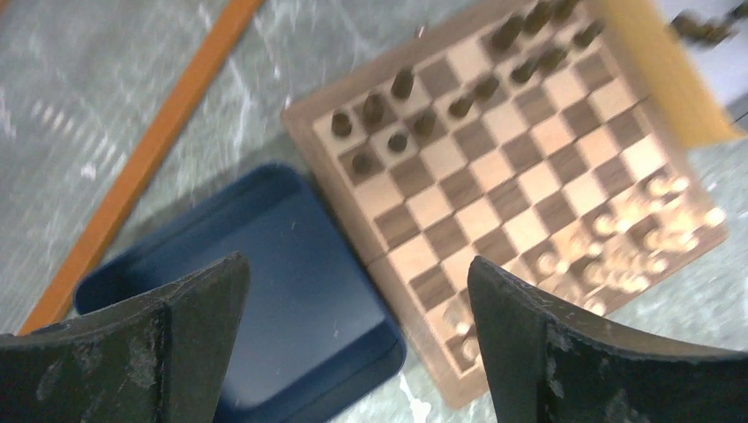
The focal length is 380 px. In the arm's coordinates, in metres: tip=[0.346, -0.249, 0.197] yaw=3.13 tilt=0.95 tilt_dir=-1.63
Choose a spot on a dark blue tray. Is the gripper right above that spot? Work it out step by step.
Dark blue tray: pixel (320, 345)
Going straight down, the gripper lands at: (351, 246)
Error right in the image ≈ -0.025 m
Error up in the image ≈ -0.086 m
Image right, in the arm's axes = (cos(yaw), sin(yaw)) = (cos(3.13), sin(3.13)) = (-1.000, 0.012)
Image up, in the arm's axes = (-sin(yaw), cos(yaw)) = (-0.012, -1.000)
Move = error right × image right + error up × image up = -0.025 × (-1.000, 0.012) + (-0.086) × (-0.012, -1.000) = (0.026, 0.086) m
Goal = tip + move = (0.346, -0.249) + (0.026, 0.086) = (0.372, -0.163) m
Distance to move = √(0.026² + 0.086²) = 0.090 m
Lined up (within 0.02 m)? 0.090 ≥ 0.02, so no
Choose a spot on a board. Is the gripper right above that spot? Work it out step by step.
Board: pixel (497, 189)
Going straight down, the gripper lands at: (351, 246)
Error right in the image ≈ 0.121 m
Error up in the image ≈ 0.049 m
Image right, in the arm's axes = (cos(yaw), sin(yaw)) = (cos(3.13), sin(3.13)) = (-1.000, 0.012)
Image up, in the arm's axes = (-sin(yaw), cos(yaw)) = (-0.012, -1.000)
Move = error right × image right + error up × image up = 0.121 × (-1.000, 0.012) + 0.049 × (-0.012, -1.000) = (-0.122, -0.048) m
Goal = tip + move = (0.346, -0.249) + (-0.122, -0.048) = (0.224, -0.297) m
Distance to move = √((-0.122)² + (-0.048)²) = 0.131 m
Lined up (within 0.02 m)? 0.131 ≥ 0.02, so no
